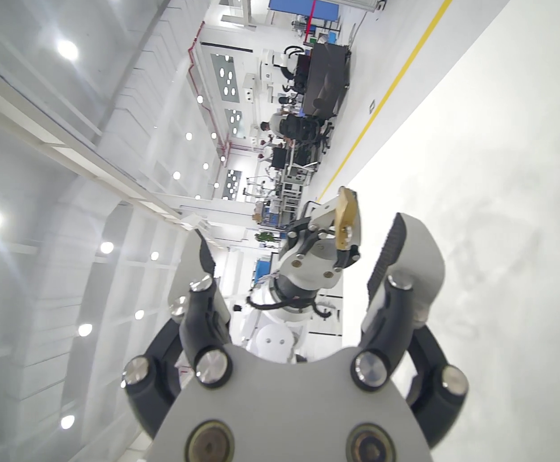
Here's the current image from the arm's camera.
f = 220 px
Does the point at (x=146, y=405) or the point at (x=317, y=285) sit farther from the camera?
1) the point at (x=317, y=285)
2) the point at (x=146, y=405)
1) the point at (x=317, y=285)
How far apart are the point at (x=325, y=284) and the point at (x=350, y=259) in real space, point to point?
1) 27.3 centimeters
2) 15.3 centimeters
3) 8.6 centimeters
3) 8.6 centimeters
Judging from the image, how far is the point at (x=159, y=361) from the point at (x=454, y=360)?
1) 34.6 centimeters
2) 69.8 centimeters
1) 34.6 centimeters
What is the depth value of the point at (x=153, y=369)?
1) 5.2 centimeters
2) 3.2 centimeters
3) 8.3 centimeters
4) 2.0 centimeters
3) 8.3 centimeters
